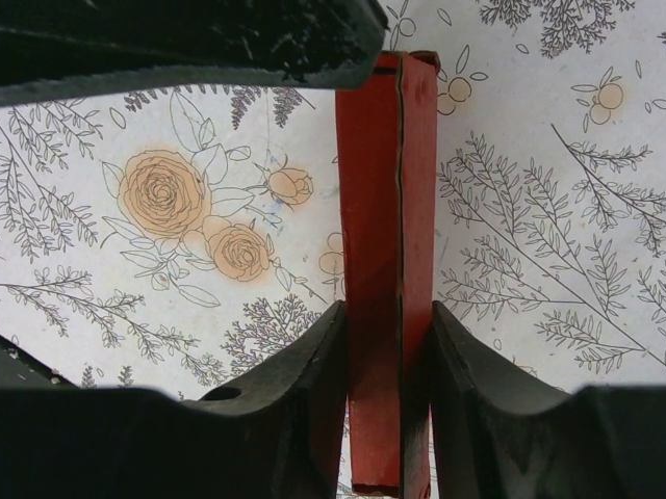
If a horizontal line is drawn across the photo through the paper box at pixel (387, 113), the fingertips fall below it.
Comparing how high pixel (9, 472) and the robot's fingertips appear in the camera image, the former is lower.
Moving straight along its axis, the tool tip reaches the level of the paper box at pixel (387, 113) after 0.8 cm.
